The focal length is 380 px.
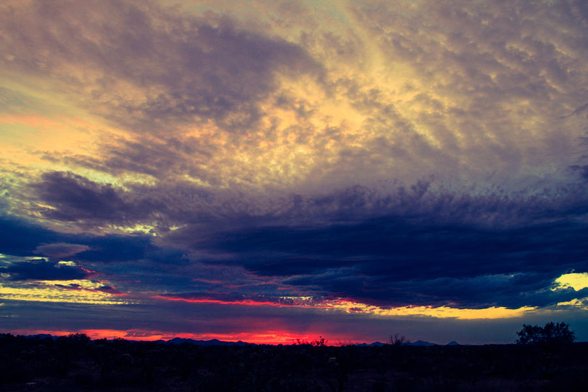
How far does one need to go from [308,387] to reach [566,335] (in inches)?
2761

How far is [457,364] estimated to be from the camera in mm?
36469

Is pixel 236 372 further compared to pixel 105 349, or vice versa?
pixel 105 349

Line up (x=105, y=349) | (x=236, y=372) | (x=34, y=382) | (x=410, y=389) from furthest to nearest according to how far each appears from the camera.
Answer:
1. (x=105, y=349)
2. (x=34, y=382)
3. (x=410, y=389)
4. (x=236, y=372)

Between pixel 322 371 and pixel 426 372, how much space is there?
972 cm

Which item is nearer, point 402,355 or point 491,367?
point 491,367

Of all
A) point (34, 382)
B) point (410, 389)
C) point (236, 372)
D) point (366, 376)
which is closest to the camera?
point (236, 372)

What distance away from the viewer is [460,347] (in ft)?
239

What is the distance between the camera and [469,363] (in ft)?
135

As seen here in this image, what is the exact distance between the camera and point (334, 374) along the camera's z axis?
35.5m

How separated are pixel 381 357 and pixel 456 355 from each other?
465 inches

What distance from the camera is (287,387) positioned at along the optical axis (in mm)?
19562

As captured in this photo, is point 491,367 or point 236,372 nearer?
point 236,372

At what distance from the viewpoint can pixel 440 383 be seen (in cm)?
2534

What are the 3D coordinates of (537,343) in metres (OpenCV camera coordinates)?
(44.78, 27.11, 69.44)

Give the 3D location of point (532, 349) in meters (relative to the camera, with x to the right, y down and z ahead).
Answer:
(37.33, 24.02, 59.16)

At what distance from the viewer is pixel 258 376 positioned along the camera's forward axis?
19.1m

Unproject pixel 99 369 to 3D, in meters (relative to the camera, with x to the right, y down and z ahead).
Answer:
(-19.15, 17.09, 37.19)

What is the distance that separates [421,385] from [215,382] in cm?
1329

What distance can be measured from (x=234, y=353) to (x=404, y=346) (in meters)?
23.1

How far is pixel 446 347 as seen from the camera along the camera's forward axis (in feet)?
245

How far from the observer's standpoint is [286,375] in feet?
108

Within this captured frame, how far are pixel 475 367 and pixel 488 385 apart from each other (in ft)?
45.0
